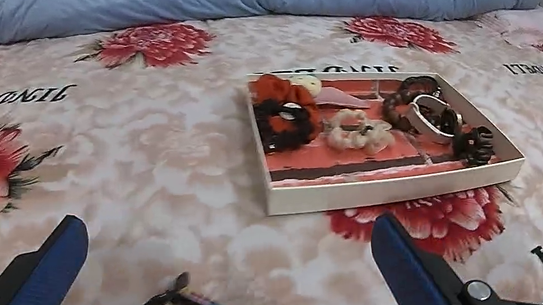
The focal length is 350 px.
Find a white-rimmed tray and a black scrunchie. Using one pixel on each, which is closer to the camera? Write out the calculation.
White-rimmed tray: pixel (390, 193), depth ≈ 30.6 cm
Black scrunchie: pixel (283, 123), depth ≈ 39.0 cm
Compare the depths: 30.6 < 39.0
Closer: white-rimmed tray
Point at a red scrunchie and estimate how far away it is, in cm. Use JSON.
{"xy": [278, 89], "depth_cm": 40.9}
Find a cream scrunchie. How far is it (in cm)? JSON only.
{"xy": [356, 131], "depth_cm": 39.7}
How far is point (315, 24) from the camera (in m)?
0.813
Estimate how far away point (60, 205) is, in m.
0.321
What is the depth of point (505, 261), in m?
0.232
